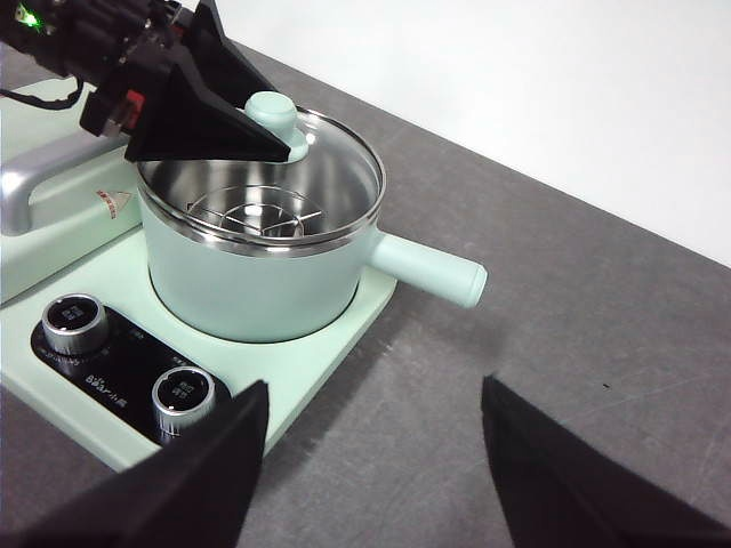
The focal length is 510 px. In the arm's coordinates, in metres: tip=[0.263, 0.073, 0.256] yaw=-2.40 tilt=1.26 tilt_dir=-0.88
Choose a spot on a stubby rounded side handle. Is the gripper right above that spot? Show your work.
Stubby rounded side handle: pixel (452, 279)
Where the gripper would land: below the picture
Offset right in the picture ≈ 0.071 m
Offset up in the picture ≈ 0.184 m
Picture right, in the arm's axes = (cos(yaw), sin(yaw)) = (cos(-2.40), sin(-2.40)) = (-0.737, -0.675)
Picture up, in the arm's axes = (-sin(yaw), cos(yaw)) = (0.675, -0.737)
Move = offset right · picture right + offset up · picture up = 0.071 · (-0.737, -0.675) + 0.184 · (0.675, -0.737) = (0.072, -0.184) m
New position = tip + move = (0.263, 0.073) + (0.072, -0.184) = (0.335, -0.111) m
Length of the move = √(0.072² + (-0.184)²) = 0.198 m
Lined up (within 0.02 m)? 0.198 ≥ 0.02, so no
